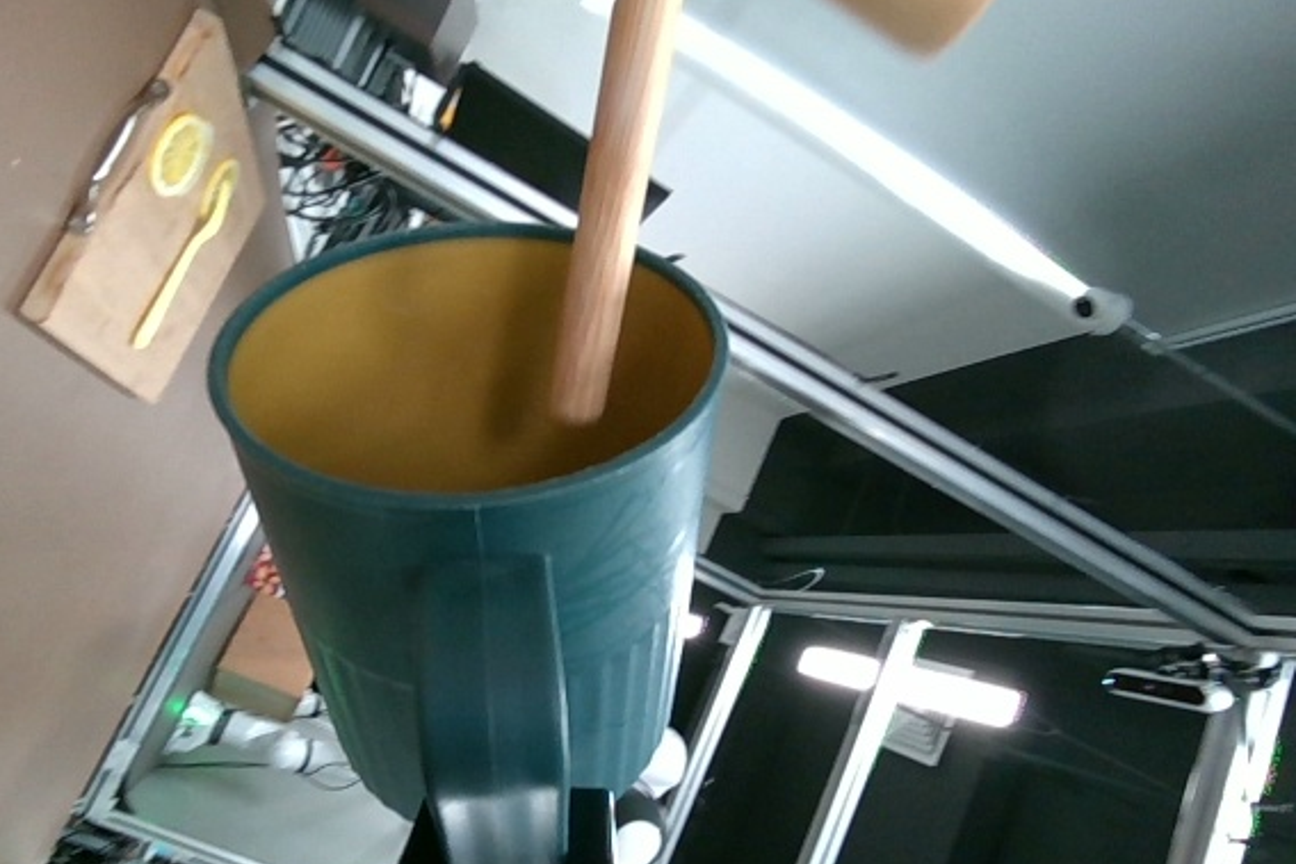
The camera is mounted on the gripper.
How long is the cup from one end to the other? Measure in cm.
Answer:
10.7
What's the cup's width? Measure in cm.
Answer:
6.5
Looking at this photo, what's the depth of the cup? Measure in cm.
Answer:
10.9
